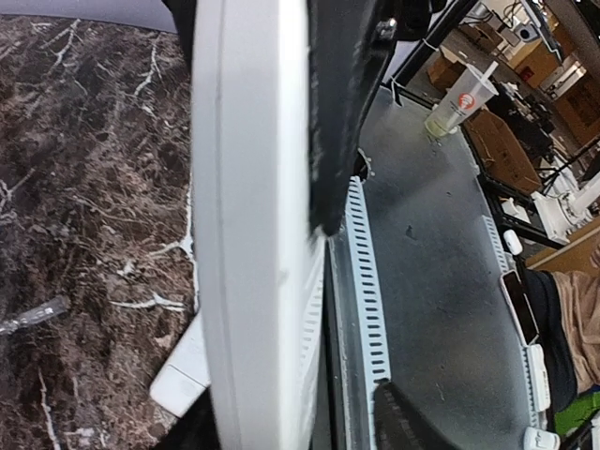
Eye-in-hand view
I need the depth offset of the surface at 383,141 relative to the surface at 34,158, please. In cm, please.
28.1 cm
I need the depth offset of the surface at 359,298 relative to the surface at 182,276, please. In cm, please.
6.9 cm
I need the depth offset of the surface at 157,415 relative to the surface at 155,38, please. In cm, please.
-23.8 cm
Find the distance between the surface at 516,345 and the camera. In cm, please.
46.1 cm
